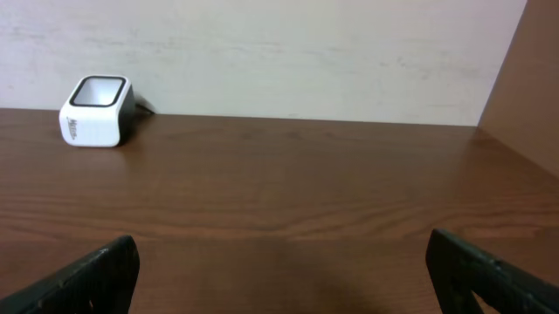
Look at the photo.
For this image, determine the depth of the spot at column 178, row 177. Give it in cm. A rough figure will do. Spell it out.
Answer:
Forty-one centimetres.
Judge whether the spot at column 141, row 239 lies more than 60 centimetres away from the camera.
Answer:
No.
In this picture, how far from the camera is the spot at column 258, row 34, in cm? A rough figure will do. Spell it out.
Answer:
Fifty-two centimetres.
